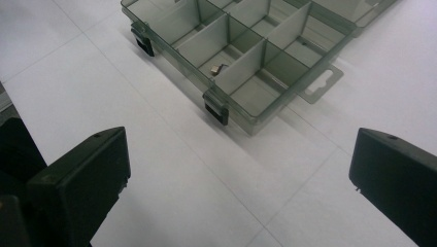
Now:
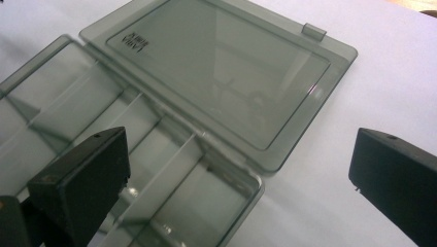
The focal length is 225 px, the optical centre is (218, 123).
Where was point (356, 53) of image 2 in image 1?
out of view
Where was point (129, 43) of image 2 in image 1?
out of view
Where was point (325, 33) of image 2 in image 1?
out of view
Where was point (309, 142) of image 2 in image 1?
[375, 36]
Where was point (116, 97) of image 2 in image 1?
[233, 0]
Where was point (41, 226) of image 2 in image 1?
on the gripper
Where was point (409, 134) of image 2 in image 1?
out of view
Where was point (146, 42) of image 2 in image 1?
out of view
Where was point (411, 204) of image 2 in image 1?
on the gripper
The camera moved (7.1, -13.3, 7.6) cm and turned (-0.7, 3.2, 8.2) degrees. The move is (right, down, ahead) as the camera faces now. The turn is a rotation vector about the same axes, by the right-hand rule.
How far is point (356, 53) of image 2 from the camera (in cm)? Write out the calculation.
Match in image 1: out of view, so can't triangulate
Estimated depth ≈ 19.6 cm
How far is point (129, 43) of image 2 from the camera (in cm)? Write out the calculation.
Match in image 1: out of view, so can't triangulate
Estimated depth ≈ 22.7 cm
